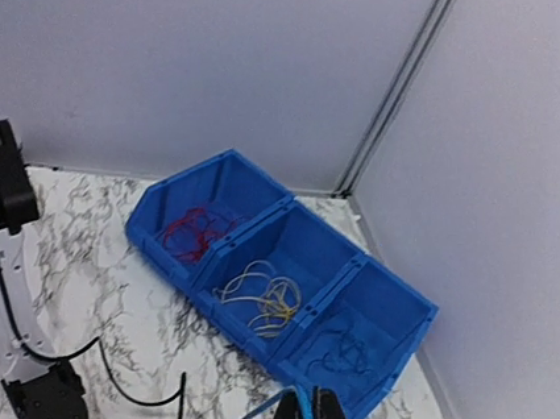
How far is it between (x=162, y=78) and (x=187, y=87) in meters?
0.051

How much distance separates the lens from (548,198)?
1.828 feet

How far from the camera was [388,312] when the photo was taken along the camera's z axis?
74.3cm

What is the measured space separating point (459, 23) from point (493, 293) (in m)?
0.482

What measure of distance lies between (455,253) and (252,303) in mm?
349

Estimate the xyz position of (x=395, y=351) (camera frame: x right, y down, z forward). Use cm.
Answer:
(18.6, 23.2, 70.0)

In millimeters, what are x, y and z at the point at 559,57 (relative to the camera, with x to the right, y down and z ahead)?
(397, -213, 536)

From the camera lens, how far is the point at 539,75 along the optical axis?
574 mm

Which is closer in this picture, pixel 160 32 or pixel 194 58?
pixel 160 32

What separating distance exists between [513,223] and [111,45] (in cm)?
72.0

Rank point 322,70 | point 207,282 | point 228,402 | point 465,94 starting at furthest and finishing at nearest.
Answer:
point 322,70, point 465,94, point 207,282, point 228,402

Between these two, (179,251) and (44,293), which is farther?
(179,251)

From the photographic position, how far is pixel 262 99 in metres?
0.870

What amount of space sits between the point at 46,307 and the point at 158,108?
16.74 inches

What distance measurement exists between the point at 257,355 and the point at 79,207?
0.401m

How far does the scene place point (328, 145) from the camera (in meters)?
0.989

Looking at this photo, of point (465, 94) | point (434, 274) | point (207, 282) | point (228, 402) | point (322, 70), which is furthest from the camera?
point (322, 70)

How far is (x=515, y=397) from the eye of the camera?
572 mm

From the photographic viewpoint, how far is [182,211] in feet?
2.596

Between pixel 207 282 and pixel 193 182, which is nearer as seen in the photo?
pixel 207 282

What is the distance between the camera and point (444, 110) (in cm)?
77.7

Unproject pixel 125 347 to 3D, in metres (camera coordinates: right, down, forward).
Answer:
(-0.218, 0.195, 0.599)

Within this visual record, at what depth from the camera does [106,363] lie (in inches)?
22.40
